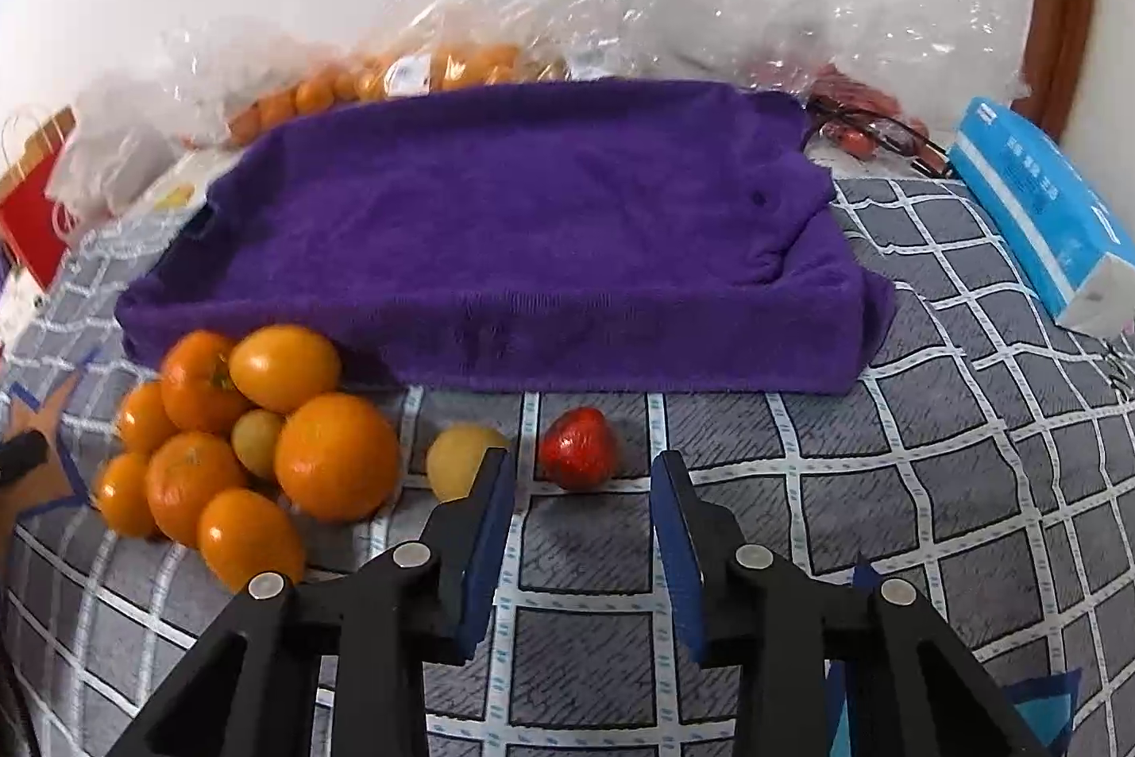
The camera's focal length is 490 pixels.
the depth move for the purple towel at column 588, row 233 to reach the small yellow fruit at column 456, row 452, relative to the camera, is closer
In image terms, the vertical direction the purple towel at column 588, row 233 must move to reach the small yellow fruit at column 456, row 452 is down.
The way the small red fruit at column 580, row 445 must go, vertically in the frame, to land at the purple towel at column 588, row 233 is up.
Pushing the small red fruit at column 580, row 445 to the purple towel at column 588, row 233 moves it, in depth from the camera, farther
